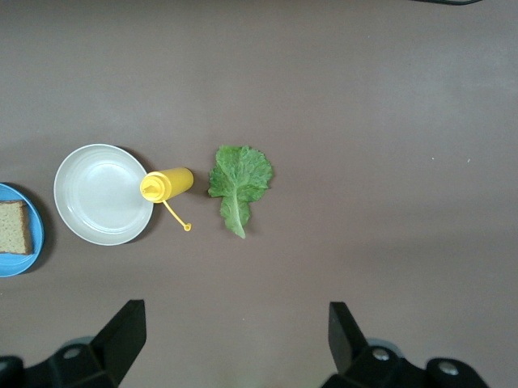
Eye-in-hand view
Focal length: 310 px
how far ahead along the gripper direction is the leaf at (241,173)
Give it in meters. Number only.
0.427

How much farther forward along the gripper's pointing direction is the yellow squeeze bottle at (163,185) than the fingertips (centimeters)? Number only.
30.4

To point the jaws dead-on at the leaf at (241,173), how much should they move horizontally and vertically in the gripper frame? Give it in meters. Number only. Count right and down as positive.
-0.021, -0.052

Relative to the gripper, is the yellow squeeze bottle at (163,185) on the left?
Yes

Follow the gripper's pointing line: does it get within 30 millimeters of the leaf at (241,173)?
No

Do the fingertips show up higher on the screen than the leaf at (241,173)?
No

